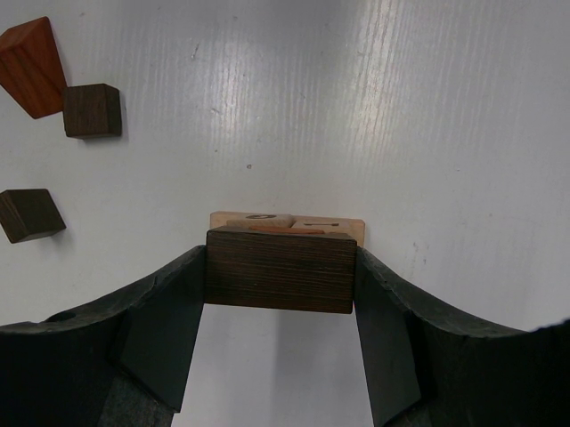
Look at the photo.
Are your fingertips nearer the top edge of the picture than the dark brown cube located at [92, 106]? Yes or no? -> No
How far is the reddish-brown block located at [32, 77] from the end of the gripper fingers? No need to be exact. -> Roughly 19 cm
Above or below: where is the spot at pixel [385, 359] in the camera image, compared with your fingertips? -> Below
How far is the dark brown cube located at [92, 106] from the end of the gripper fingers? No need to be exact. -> Roughly 15 cm
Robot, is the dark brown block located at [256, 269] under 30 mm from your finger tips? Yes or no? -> Yes
